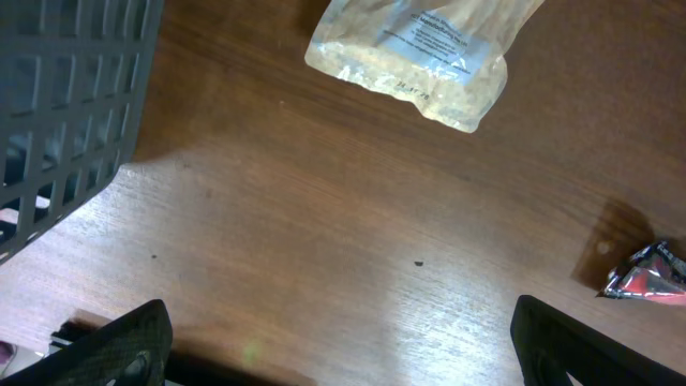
Between point (570,356) and point (273,107), what's closest to the camera?

point (570,356)

Please tell me the depth of point (475,125) as seen from the camera.

0.279 m

Depth estimate for point (277,134), please.

0.299 m

distance camera point (1,187)

0.158 m

